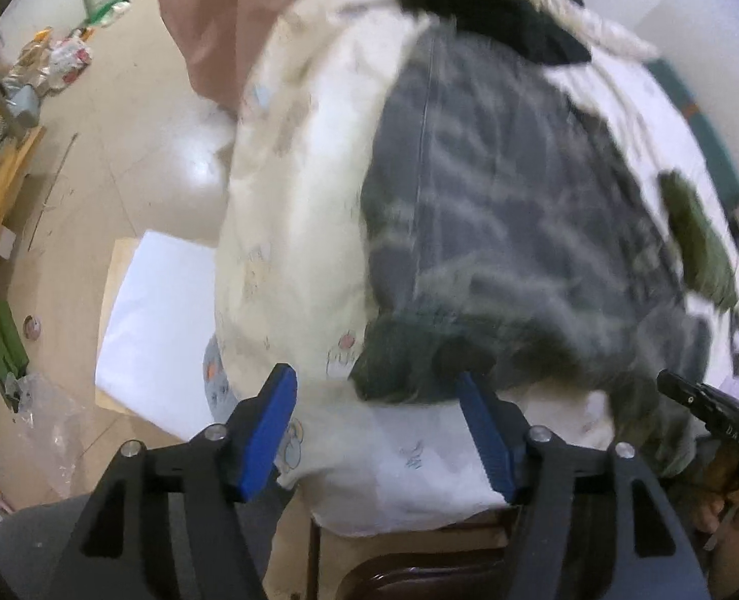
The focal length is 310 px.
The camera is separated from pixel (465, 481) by 191 millimeters.
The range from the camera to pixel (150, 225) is 654 millimeters.
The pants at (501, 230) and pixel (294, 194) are 166 millimeters apart.
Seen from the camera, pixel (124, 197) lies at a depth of 653 millimeters.
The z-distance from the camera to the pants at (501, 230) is 227 millimeters.
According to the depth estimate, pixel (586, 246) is 245 millimeters from the camera.
